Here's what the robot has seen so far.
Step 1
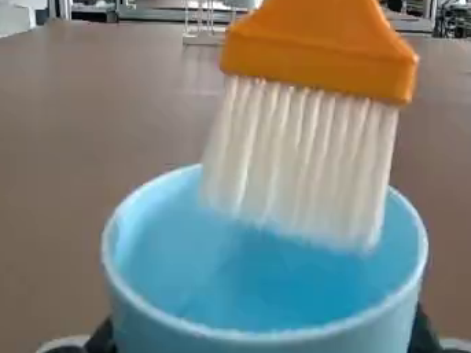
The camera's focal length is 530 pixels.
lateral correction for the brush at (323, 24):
right
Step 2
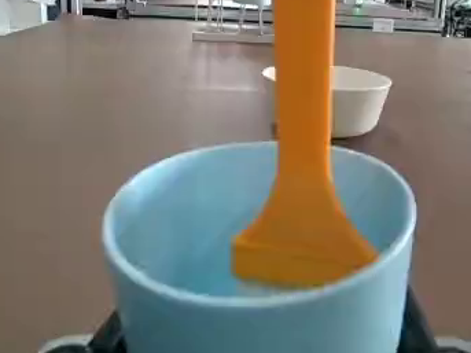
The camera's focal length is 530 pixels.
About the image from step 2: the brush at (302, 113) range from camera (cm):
13.1
